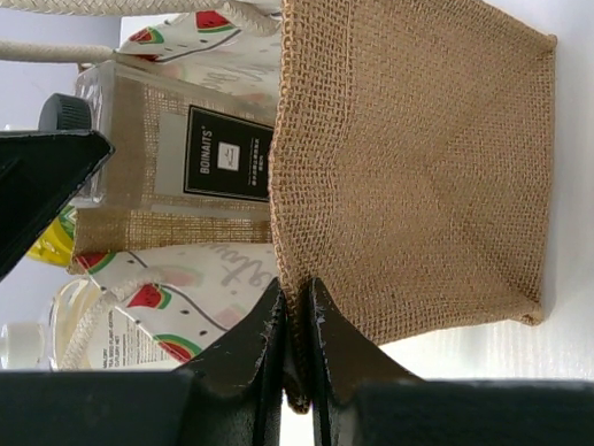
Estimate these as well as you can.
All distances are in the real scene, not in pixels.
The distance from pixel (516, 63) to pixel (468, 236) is 7.9 centimetres.
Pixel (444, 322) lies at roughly 16.3 centimetres from the camera.
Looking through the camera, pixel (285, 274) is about 12.5 centimetres away.
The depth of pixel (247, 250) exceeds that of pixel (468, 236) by 10.7 centimetres.
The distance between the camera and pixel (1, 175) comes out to 17.4 centimetres.
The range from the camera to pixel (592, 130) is 20.0 centimetres.
